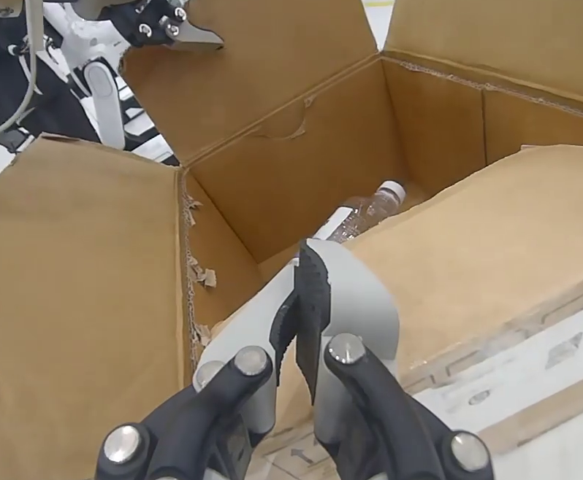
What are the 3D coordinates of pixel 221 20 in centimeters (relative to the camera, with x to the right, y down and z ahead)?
(-6.4, -19.7, 32.6)

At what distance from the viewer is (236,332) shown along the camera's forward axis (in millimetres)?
94

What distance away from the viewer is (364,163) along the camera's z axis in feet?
1.339

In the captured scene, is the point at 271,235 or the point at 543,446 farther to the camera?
the point at 271,235

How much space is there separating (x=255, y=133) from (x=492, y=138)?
0.727ft

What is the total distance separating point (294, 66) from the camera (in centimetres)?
34.9

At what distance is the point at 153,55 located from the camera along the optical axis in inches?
12.82

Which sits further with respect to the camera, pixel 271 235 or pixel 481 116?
pixel 271 235

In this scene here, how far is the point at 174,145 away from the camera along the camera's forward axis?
363 millimetres

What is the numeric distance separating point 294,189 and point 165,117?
14.9 centimetres

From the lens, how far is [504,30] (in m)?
0.219

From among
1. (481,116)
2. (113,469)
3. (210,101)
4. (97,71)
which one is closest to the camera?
(113,469)

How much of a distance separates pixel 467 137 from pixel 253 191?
22.3 cm

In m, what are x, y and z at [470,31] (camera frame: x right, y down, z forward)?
(0.124, -0.147, 0.245)

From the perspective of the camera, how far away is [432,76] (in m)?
0.290

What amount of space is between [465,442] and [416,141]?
0.349 m

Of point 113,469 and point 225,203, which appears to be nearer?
point 113,469

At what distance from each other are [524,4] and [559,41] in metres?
0.036

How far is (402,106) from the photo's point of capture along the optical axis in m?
0.361

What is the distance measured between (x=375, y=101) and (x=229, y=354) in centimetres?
35.3

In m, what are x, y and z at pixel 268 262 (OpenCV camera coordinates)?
(-0.033, 0.030, 0.447)

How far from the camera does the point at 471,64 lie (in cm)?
25.0

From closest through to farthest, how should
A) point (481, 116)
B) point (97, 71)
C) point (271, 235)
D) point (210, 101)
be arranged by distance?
1. point (481, 116)
2. point (210, 101)
3. point (271, 235)
4. point (97, 71)
